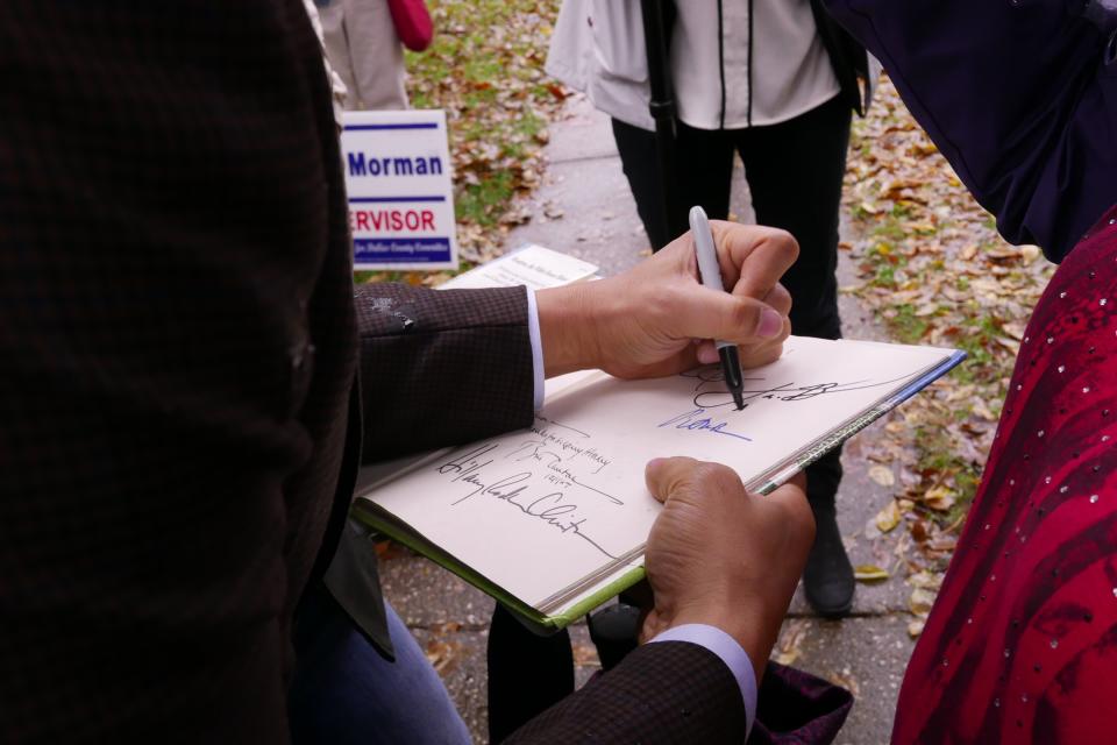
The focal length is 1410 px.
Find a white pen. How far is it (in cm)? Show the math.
Position in the image: (716, 283)
Opposite edges: (695, 206), (739, 409)
Size in the image = sqrt((739 - 695)^2 + (409 - 206)^2) = 208 px
True size ≈ 13.1 cm
Distance = focal length * true size / size in the image = 1410 * 13.1 / 208 = 88.8 cm
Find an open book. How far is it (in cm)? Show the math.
Position in the image: (600, 448)
Opposite edges: (410, 546), (954, 350)
Size in the image = sqrt((954 - 410)^2 + (546 - 350)^2) = 578 px
True size ≈ 33.8 cm
Distance = focal length * true size / size in the image = 1410 * 33.8 / 578 = 82.5 cm
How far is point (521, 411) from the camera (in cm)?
87.2
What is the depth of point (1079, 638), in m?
0.60
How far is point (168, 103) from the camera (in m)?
0.49
